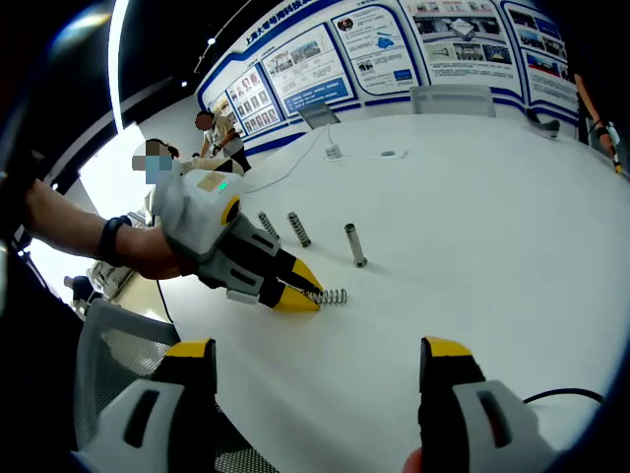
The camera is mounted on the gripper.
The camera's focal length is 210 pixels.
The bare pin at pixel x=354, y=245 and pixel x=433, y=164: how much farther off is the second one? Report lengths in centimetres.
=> 14cm
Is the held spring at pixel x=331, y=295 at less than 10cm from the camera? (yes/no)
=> no
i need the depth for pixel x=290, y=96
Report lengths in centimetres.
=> 226cm
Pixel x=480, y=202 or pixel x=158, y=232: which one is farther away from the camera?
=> pixel x=480, y=202
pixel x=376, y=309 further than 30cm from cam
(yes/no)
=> no
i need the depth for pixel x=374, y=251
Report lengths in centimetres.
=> 25cm
